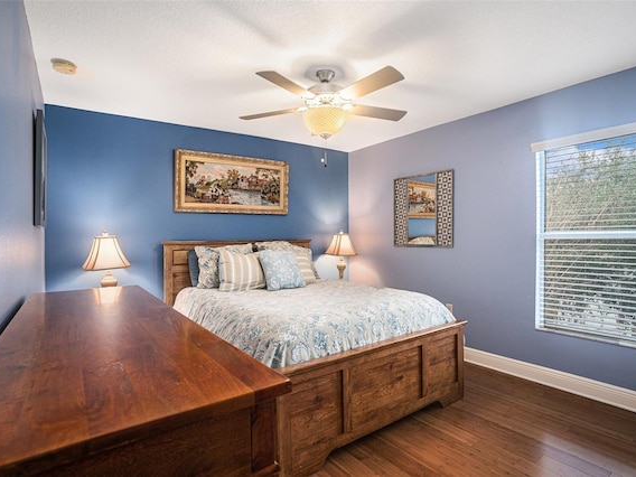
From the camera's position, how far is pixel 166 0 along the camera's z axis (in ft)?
6.04

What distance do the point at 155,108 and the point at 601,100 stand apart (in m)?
3.78

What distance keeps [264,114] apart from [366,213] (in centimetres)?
253

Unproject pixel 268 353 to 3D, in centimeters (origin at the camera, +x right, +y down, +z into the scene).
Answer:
(-27, 62, 191)

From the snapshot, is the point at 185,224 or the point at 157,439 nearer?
the point at 157,439

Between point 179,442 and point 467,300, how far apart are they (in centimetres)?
348

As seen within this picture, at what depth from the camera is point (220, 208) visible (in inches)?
161

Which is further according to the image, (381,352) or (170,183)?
(170,183)

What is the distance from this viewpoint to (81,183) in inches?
133

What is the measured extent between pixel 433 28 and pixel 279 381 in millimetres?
2141

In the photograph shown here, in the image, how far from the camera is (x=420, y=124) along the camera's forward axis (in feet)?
12.6

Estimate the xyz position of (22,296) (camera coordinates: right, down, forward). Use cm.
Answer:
(-142, 28, 175)

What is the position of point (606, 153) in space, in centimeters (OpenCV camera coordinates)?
(222, -65, 266)

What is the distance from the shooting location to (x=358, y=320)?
229 centimetres

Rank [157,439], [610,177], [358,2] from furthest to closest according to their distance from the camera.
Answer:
1. [610,177]
2. [358,2]
3. [157,439]

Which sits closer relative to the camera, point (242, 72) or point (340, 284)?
point (242, 72)

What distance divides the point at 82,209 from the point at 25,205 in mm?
1735

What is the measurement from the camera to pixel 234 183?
4.18m

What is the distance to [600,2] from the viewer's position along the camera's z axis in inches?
71.1

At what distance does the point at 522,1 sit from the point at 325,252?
11.7 feet

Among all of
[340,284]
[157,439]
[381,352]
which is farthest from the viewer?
[340,284]

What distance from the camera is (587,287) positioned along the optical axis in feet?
9.08

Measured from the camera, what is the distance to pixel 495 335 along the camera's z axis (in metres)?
3.35
